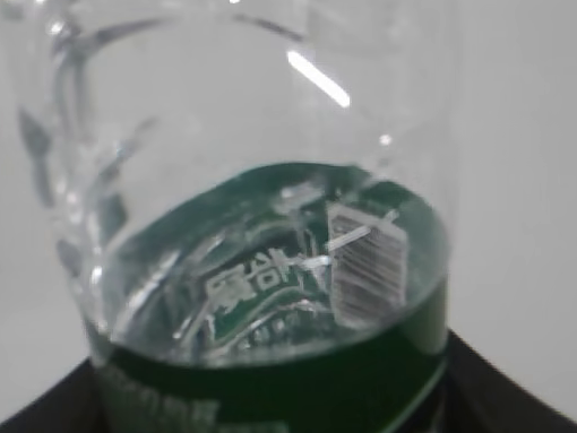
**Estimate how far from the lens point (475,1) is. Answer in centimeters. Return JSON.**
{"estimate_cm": 35.8}

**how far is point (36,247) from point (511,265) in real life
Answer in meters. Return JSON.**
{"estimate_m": 0.290}

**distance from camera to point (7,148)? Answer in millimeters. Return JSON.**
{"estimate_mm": 296}

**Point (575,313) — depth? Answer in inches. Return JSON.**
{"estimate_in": 13.8}

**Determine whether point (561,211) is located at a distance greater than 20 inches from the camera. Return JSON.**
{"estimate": false}

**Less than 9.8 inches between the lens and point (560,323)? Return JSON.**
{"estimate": false}

